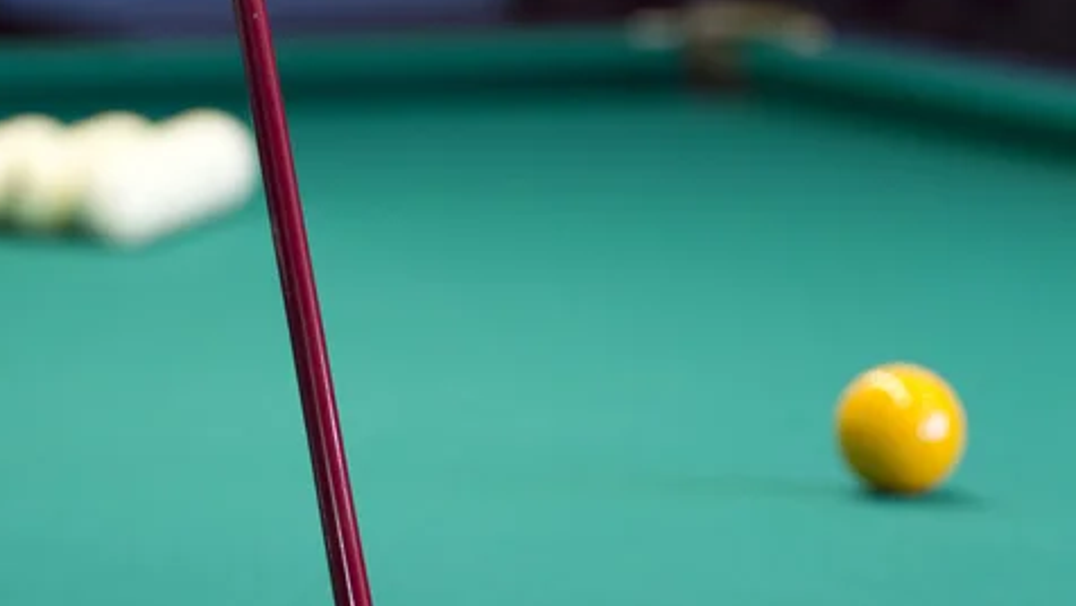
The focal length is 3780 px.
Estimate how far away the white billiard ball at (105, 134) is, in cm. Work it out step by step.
Edges: (77, 145), (139, 114)
Actual size ≈ 8.3 cm
Apparent size = √((139 - 77)² + (145 - 114)²) = 69 px
Distance = focal length · actual size / apparent size = 3780 · 8.3 / 69 = 454.7 cm
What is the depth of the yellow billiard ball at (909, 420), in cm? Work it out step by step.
Edges: (835, 428), (967, 428)
Actual size ≈ 8.1 cm
Apparent size = 967 - 835 = 132 px
Distance = focal length · actual size / apparent size = 3780 · 8.1 / 132 = 232.0 cm
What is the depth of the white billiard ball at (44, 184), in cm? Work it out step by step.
Edges: (61, 124), (43, 232)
Actual size ≈ 12.0 cm
Apparent size = √((61 - 43)² + (232 - 124)²) = 109 px
Distance = focal length · actual size / apparent size = 3780 · 12.0 / 109 = 416.1 cm
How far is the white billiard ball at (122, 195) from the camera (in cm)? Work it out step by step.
Edges: (124, 145), (123, 246)
Actual size ≈ 11.0 cm
Apparent size = √((124 - 123)² + (246 - 145)²) = 101 px
Distance = focal length · actual size / apparent size = 3780 · 11.0 / 101 = 411.7 cm
